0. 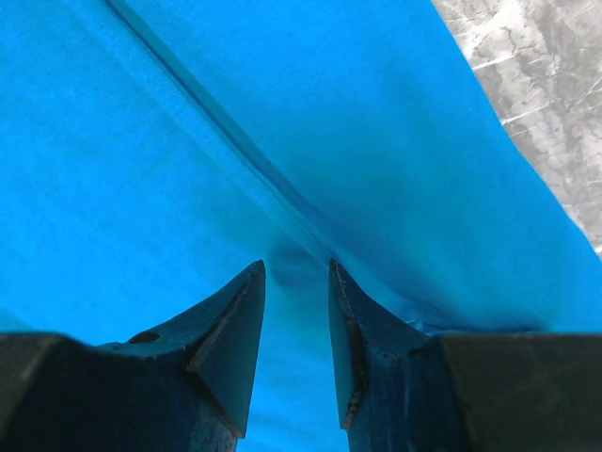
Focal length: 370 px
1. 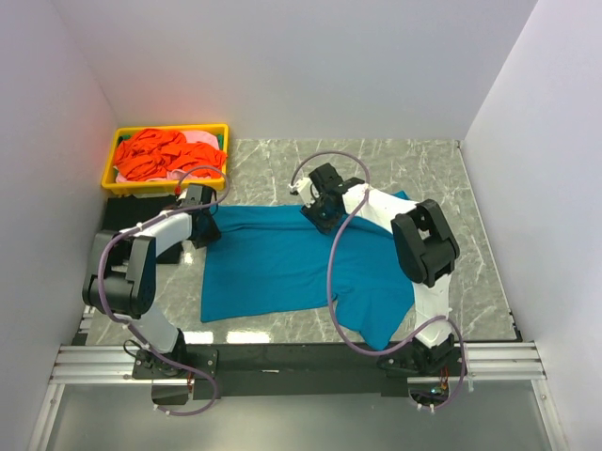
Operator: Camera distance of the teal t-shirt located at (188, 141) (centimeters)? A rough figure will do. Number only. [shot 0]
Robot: 14
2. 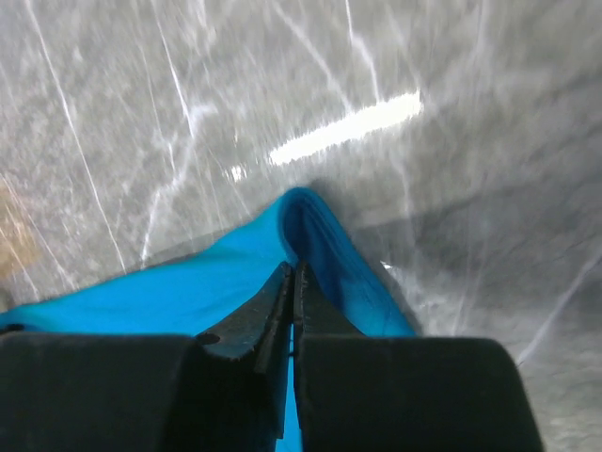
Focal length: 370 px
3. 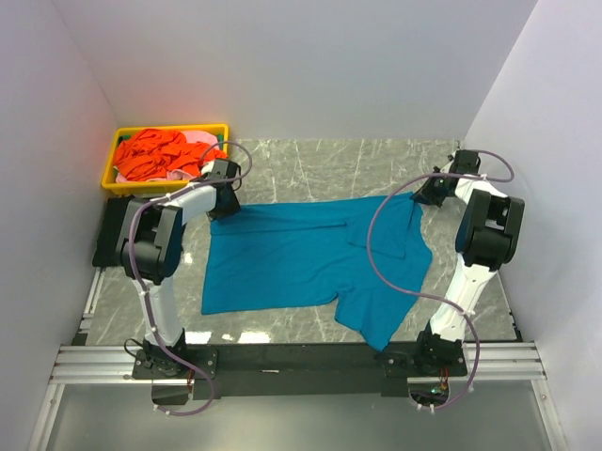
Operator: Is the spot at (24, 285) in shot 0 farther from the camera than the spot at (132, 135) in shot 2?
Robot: no
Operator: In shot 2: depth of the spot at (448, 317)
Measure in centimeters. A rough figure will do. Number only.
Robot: 14
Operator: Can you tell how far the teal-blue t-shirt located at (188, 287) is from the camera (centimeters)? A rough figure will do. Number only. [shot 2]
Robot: 23
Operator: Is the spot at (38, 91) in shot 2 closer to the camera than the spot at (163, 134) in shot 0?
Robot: no
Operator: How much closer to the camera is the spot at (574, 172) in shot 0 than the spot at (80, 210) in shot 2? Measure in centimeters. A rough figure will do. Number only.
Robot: 13
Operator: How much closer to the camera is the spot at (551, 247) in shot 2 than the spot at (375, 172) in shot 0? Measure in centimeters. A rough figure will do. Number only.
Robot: 3
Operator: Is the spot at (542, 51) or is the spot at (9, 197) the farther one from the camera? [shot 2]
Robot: spot at (9, 197)
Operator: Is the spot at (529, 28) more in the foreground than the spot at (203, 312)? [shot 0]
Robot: no
